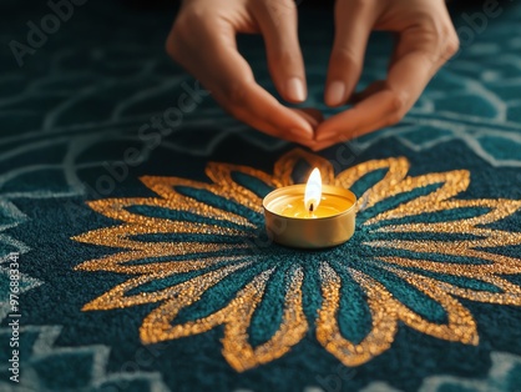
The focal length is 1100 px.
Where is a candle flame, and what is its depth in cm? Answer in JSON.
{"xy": [313, 191], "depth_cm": 50.8}
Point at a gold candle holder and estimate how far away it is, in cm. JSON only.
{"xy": [309, 222], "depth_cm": 49.0}
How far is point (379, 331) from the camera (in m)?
0.45
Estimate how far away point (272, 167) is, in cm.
58.2
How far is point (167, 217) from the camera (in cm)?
52.9
